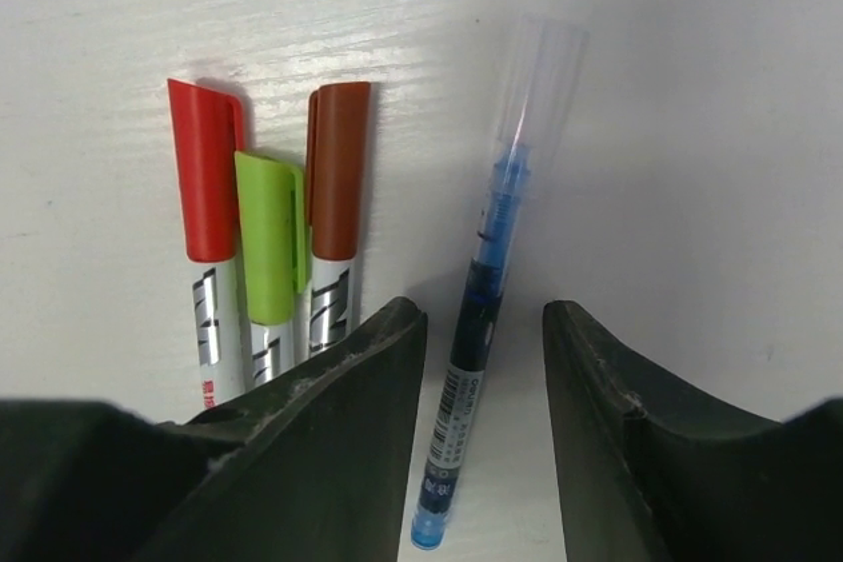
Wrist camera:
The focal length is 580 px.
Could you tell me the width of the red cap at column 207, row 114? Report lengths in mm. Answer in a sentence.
The width across the red cap at column 207, row 114 works out to 12mm.
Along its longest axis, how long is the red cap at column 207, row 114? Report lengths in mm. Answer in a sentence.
At full length, the red cap at column 207, row 114 measures close to 40mm.
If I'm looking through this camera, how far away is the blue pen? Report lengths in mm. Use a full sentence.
The distance from the camera to the blue pen comes out to 136mm.
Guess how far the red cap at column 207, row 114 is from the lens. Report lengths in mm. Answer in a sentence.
The camera is separated from the red cap at column 207, row 114 by 128mm.
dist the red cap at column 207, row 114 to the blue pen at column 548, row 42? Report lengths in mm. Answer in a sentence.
The actual distance between the red cap at column 207, row 114 and the blue pen at column 548, row 42 is close to 80mm.
